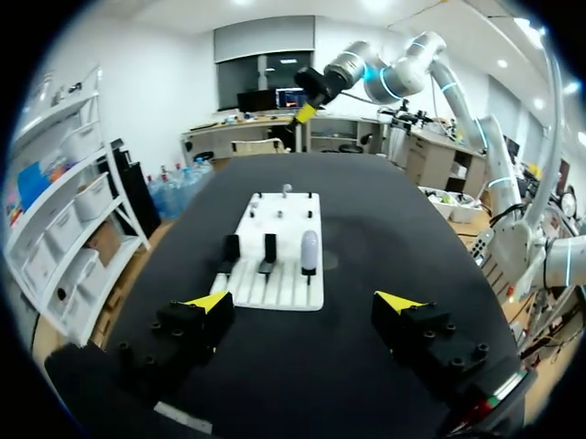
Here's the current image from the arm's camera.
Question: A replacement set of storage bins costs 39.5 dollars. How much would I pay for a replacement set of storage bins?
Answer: 39.5 dollars

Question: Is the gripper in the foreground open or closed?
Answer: It is open, with its two fingers spread wide apart.

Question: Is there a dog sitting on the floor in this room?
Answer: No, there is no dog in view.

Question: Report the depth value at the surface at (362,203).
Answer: Depth: 0.44 m.

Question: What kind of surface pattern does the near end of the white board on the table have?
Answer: Parallel lengthwise grooves

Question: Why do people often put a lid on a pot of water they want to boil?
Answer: The lid traps heat, so the water boils sooner.

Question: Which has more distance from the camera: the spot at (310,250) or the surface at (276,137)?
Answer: The surface at (276,137) is more distant.

